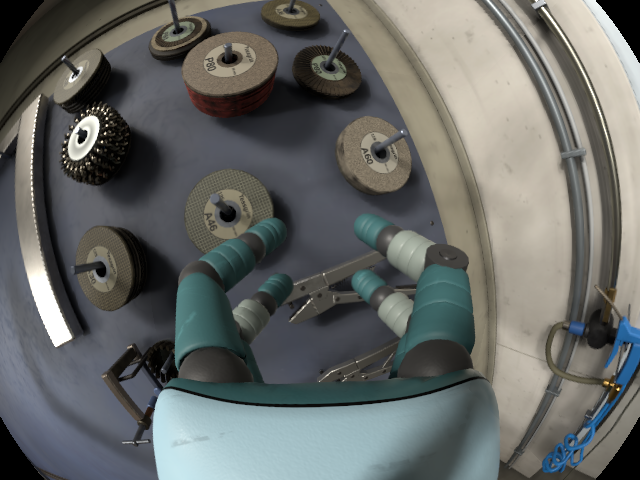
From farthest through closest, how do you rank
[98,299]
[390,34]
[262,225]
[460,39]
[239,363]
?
[390,34]
[460,39]
[98,299]
[262,225]
[239,363]

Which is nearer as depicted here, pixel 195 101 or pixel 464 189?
pixel 195 101

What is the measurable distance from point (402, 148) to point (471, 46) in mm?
331

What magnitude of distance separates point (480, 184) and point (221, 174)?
551 mm

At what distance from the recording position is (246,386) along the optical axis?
3.5cm

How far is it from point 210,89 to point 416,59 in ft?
1.66

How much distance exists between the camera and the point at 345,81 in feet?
1.02

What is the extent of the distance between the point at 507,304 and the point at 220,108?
782mm

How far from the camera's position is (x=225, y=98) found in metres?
0.21

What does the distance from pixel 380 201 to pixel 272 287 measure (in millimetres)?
287

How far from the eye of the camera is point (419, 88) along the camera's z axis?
419 mm

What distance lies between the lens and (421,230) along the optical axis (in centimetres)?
38.9

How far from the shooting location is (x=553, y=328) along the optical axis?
0.875ft

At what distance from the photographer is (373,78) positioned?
0.36 m

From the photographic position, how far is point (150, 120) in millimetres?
241

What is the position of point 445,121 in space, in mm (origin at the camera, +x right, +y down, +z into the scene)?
(310, -293, 427)

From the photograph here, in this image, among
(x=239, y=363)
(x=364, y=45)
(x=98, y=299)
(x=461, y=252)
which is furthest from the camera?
(x=364, y=45)

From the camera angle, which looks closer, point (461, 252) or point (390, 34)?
point (461, 252)

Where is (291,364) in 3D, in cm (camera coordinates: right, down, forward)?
(-4.7, 20.4, 32.0)

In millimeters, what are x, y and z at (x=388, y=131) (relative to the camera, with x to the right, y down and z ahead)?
(108, -170, 306)

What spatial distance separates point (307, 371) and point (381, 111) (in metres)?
0.49

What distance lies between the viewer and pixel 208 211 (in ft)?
0.83

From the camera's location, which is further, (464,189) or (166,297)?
(464,189)
